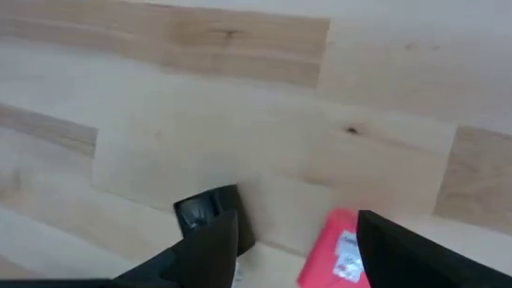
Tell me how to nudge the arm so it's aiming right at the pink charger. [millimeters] right by 18mm, down by 39mm
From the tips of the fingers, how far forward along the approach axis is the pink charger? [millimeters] 17mm
